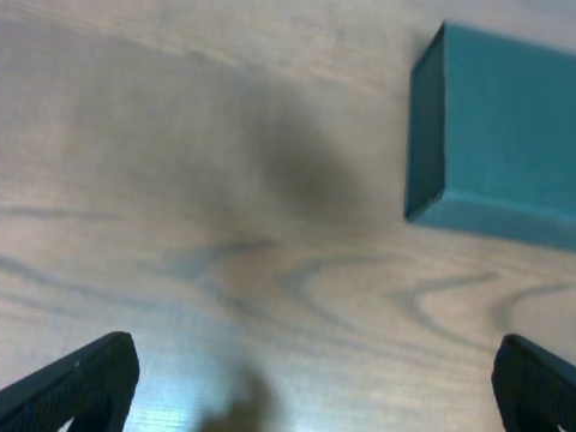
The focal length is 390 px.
1. From the wrist camera, does the box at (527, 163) show up left or right of the gripper?
right
2. How far does the arm still need to advance before the fingertips are even with the box? (Unit: inches) Round it. Just the number.
10
